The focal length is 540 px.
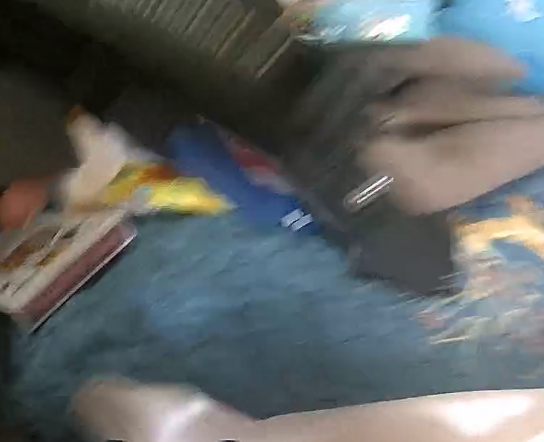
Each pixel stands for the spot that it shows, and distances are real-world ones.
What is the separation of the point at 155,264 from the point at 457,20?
0.486 m

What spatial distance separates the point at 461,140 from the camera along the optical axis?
35.3 centimetres

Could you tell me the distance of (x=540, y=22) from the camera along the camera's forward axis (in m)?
0.546

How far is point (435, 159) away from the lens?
33.5 centimetres

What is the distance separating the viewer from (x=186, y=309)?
0.859 feet

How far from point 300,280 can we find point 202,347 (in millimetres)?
67

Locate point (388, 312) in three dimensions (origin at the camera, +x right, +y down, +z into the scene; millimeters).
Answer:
(60, 45, 269)

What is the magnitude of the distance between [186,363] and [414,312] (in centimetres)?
12.0

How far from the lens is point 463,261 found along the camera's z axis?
30.4 cm

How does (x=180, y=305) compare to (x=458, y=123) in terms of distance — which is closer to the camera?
(x=180, y=305)

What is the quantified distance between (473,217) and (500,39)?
0.344 m

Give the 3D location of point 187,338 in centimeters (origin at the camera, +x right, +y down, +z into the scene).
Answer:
(-4.0, 5.5, 24.7)

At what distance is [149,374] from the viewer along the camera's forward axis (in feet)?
0.751

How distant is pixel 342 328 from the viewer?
25.9 cm

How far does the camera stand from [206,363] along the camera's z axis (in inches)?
9.33

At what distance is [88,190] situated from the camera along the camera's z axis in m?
0.322

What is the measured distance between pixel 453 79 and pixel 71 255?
34.4 centimetres

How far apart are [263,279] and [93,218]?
106 mm

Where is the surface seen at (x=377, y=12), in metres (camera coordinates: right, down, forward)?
(0.081, -0.155, 0.375)
